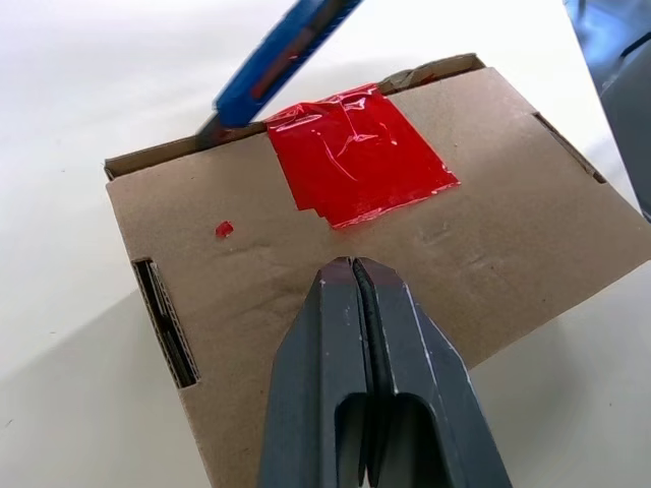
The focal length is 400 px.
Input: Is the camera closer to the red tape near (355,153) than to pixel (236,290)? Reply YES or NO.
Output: NO
